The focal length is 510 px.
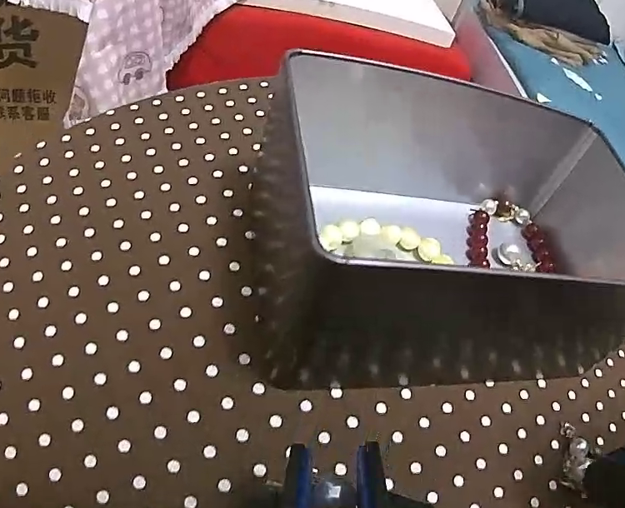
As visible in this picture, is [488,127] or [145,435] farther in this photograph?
[488,127]

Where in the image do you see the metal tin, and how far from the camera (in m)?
(470, 306), 0.137 m

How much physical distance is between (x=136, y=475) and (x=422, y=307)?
0.318 feet

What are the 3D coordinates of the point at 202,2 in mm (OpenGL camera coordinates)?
(-238, 550, -1008)

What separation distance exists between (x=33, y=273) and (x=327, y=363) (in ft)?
0.369

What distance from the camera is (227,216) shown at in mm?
209

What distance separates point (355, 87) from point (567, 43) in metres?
1.336

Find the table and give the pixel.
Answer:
[20, 356]

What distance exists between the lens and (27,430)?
13.6 centimetres

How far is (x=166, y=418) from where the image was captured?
15.0 centimetres

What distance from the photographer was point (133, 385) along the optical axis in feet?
0.508

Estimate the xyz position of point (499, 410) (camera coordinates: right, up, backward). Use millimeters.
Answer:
(71, -58, -180)

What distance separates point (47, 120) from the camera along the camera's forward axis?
84.9cm

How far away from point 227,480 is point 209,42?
118.9cm

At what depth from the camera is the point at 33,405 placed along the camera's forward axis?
0.466ft

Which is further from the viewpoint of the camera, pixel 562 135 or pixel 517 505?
pixel 562 135

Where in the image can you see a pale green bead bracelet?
(387, 239)

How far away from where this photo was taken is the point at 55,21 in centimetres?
70.3

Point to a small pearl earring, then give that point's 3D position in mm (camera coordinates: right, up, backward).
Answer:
(334, 493), at (5, -57, -114)

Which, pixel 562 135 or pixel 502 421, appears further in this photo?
pixel 562 135

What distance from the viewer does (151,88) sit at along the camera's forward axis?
738mm
